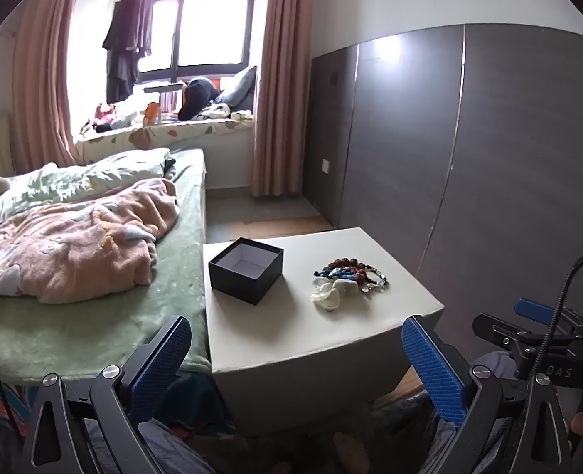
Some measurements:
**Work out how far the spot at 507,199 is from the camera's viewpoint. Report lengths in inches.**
21.1 inches.

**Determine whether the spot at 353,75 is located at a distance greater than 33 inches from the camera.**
Yes

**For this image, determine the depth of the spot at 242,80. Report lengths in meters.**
About 1.866 meters.

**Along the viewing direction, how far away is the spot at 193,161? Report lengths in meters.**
The camera is 1.382 meters from the spot at 193,161.

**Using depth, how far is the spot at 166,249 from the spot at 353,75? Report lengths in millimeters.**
About 1311 millimeters.

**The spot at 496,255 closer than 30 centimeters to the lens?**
No

